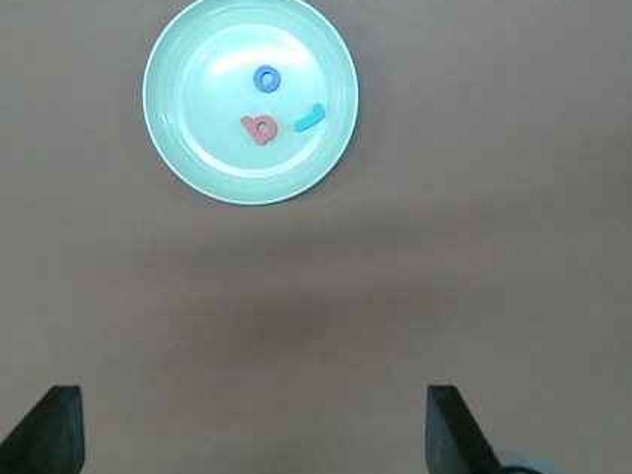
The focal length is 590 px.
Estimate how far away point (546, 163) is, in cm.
55.7
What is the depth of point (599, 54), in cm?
54.3
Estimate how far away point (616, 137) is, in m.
0.552
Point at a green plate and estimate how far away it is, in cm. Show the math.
Location: (250, 89)
Endpoints: (143, 96), (357, 96)
Apparent span = 357 - 143 = 214 px
True span ≈ 19.5 cm
Distance from the camera = focal length × true span / apparent span = 590 × 19.5 / 214 = 53.8 cm
